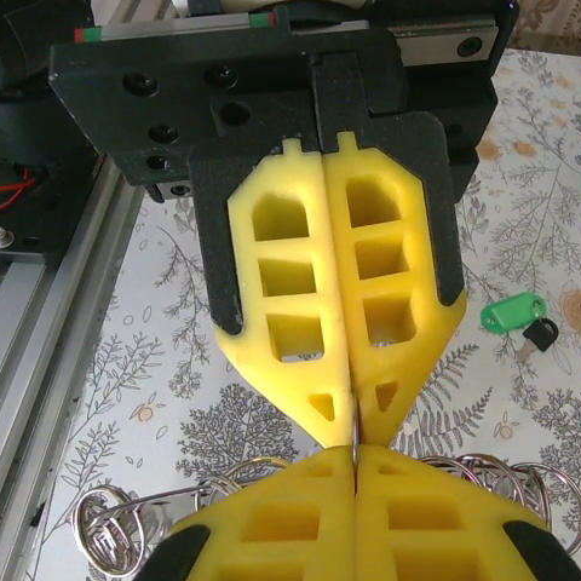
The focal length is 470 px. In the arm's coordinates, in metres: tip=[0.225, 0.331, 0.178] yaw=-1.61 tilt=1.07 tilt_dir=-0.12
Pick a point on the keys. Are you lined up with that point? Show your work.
Keys: at (516, 317)
Going straight down, the gripper lands at: (304, 562)
Error right in the image ≈ 0.135 m
Error up in the image ≈ 0.142 m
Image right, in the arm's axes = (cos(yaw), sin(yaw)) = (cos(-1.61), sin(-1.61)) = (-0.039, -0.999)
Image up, in the arm's axes = (-sin(yaw), cos(yaw)) = (0.999, -0.039)
Move = error right · image right + error up · image up = 0.135 · (-0.039, -0.999) + 0.142 · (0.999, -0.039) = (0.137, -0.140) m
Goal = tip + move = (0.225, 0.331) + (0.137, -0.140) = (0.362, 0.191) m
Length of the move = √(0.137² + (-0.140)²) = 0.196 m
Lined up (within 0.02 m)? 0.196 ≥ 0.02, so no
